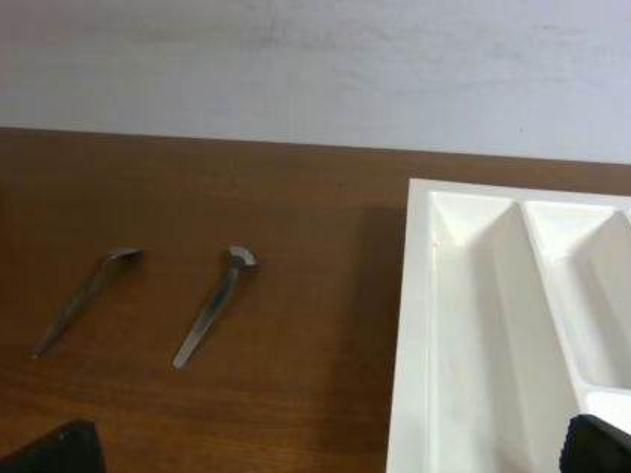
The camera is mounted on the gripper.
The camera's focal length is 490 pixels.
Q1. Tell me the distance from the viewpoint to the silver utensil at column 242, row 260. (Unit: centimeters) Leave out the unit.
A1. 41.1

Q2. Which way is the silver utensil at column 242, row 260 from the gripper, left or right?
A2. left

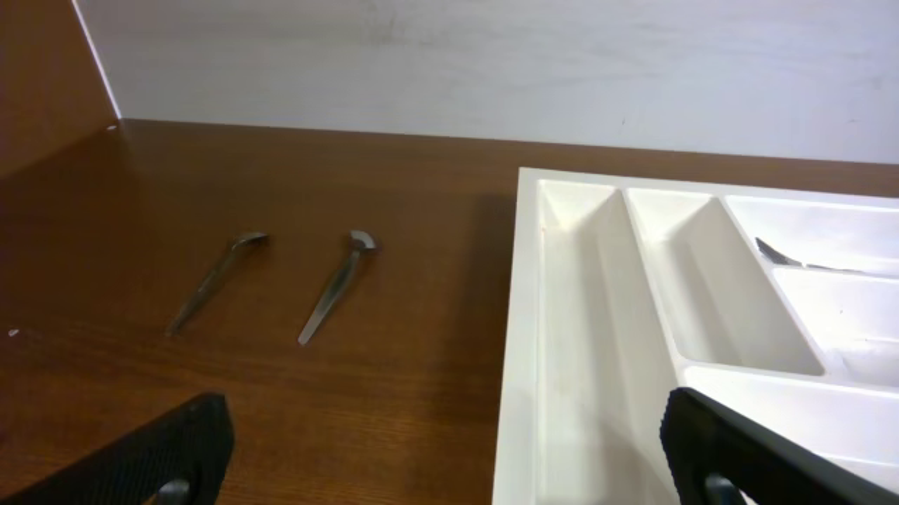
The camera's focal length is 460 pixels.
Q3. Tell me the distance from the viewpoint to the silver utensil at column 247, row 239. (Unit: centimeters) Leave out the unit.
A3. 41.6

Q4. Which way is the silver utensil at column 247, row 239 from the gripper, left or right?
A4. left

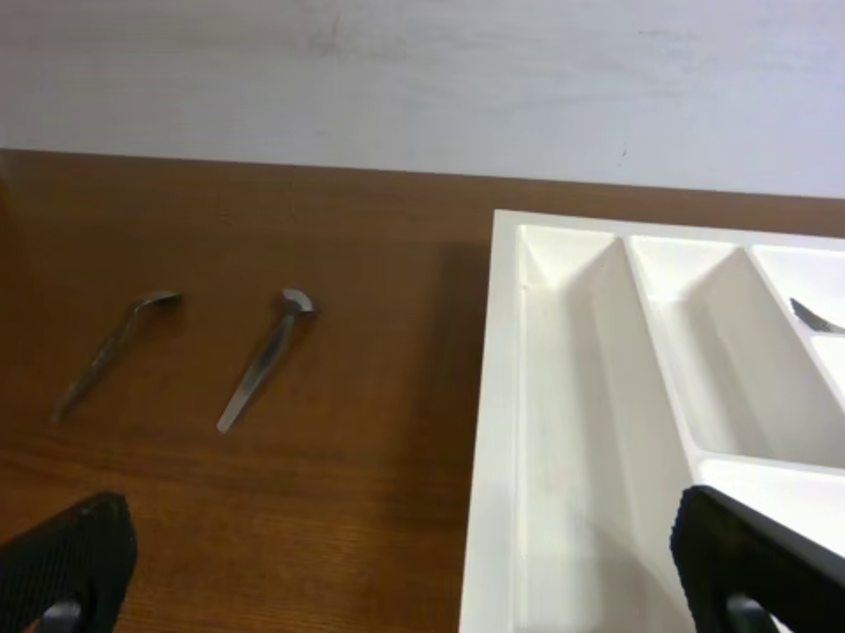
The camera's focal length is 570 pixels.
Q5. Tell me the distance from the viewpoint to the silver utensil at column 294, row 299. (Unit: centimeters) Leave out the unit.
A5. 41.6

Q6. Which way is the silver utensil at column 294, row 299 from the gripper, left or right?
A6. left

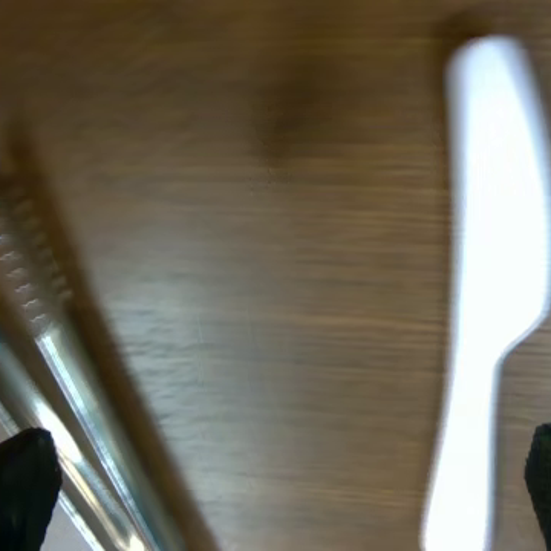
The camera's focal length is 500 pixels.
Q7. Tell me the distance from the viewpoint to the white plastic utensil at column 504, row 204. (Unit: centimeters) Leave out the unit.
A7. 11.9

Q8. Which way is the white plastic utensil from the gripper, left or right?
A8. right

